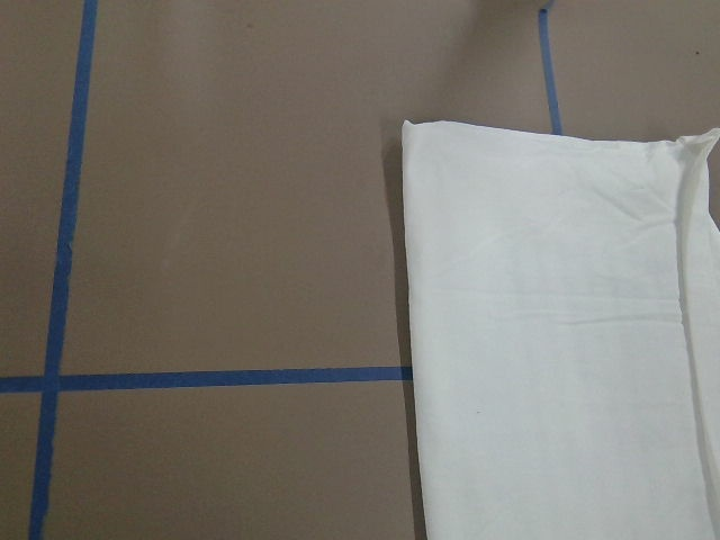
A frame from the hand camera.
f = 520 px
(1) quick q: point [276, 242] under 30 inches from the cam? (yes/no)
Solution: yes
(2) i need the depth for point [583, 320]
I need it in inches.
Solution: 16.9 inches
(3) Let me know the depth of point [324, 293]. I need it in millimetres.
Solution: 387 millimetres
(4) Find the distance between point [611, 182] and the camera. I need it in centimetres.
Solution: 47.5 centimetres
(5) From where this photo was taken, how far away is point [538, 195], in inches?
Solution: 17.8 inches
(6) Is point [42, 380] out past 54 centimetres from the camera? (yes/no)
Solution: no
